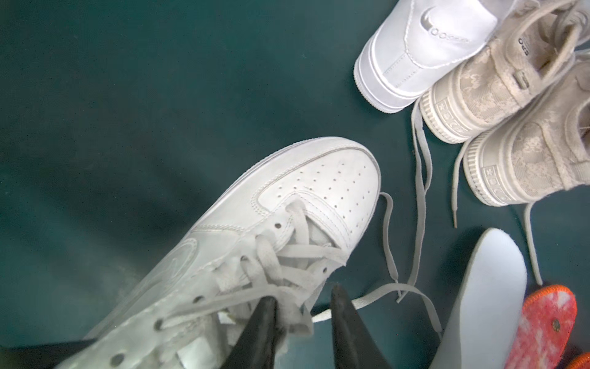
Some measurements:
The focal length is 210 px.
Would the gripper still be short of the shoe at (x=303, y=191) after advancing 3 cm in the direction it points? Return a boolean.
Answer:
true
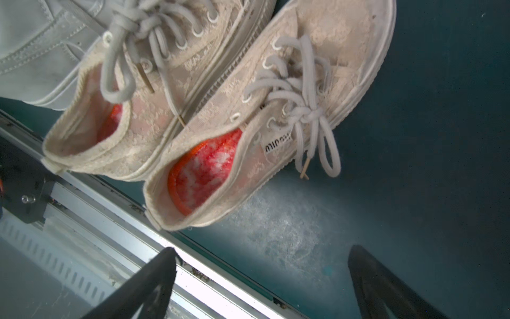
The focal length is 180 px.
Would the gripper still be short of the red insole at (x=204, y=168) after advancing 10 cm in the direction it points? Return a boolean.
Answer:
false
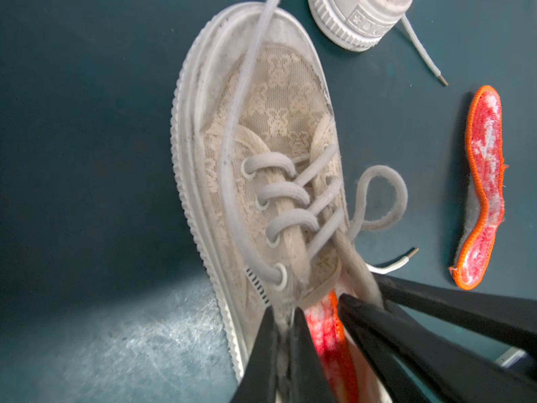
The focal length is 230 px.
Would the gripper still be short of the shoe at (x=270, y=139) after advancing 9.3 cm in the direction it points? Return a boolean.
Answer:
false
